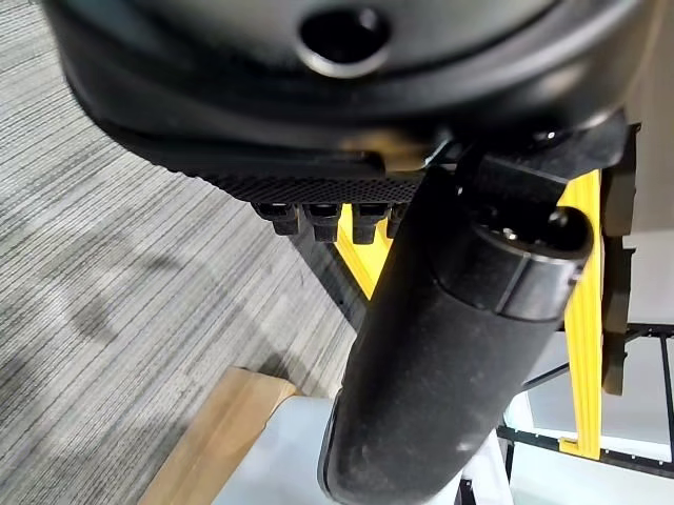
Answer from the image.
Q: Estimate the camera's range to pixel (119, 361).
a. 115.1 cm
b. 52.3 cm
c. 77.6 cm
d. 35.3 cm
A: b
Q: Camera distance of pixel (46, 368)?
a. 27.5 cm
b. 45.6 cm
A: b
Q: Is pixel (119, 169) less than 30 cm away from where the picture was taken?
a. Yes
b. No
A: b
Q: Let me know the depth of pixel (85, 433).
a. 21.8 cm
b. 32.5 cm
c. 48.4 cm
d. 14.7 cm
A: c
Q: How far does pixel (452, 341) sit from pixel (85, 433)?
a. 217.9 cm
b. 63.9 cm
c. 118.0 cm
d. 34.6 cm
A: b
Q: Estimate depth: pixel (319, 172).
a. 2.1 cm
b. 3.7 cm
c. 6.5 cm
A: c
